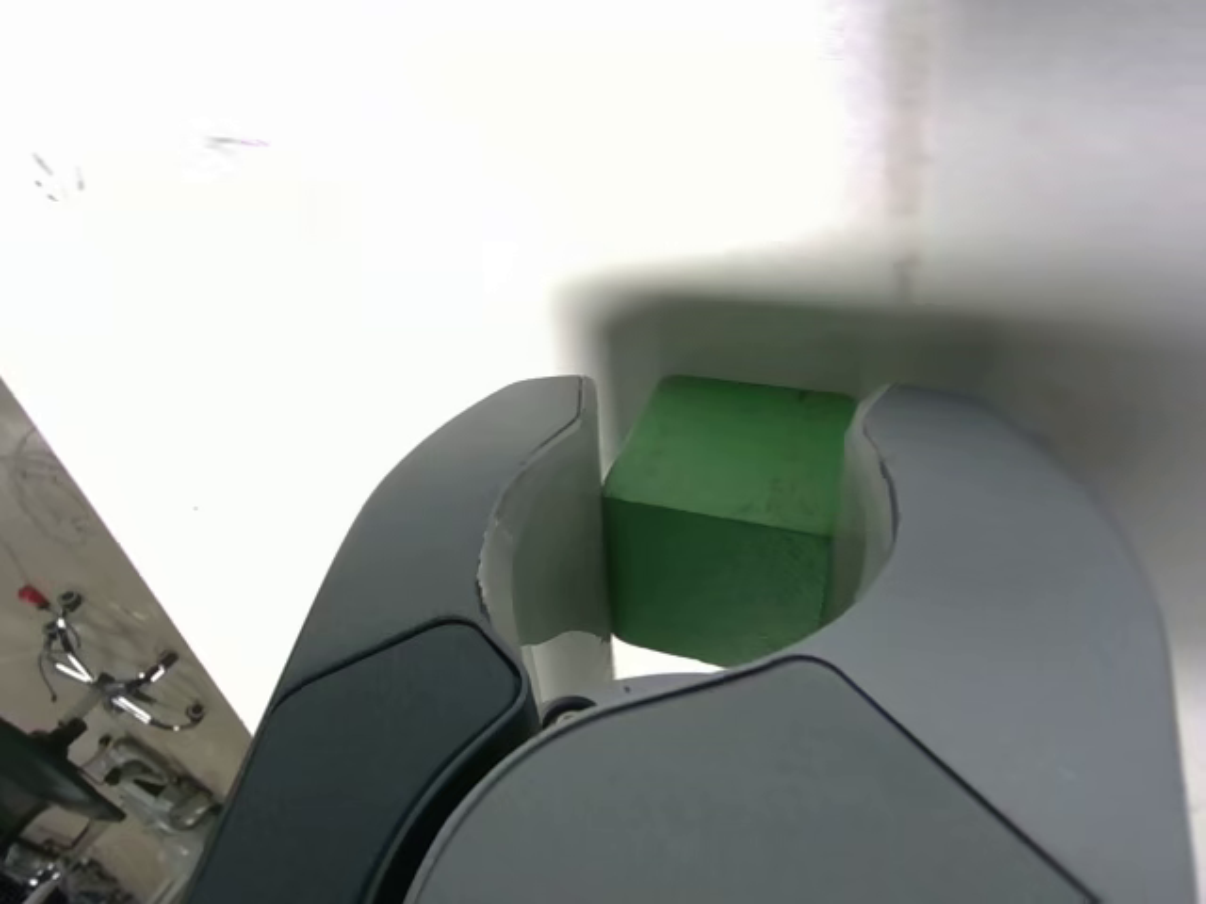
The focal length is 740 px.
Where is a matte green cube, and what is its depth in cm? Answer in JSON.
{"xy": [722, 484], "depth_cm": 11.7}
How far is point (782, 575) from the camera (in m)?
0.113
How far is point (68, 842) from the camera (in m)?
3.058
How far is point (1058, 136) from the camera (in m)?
0.106
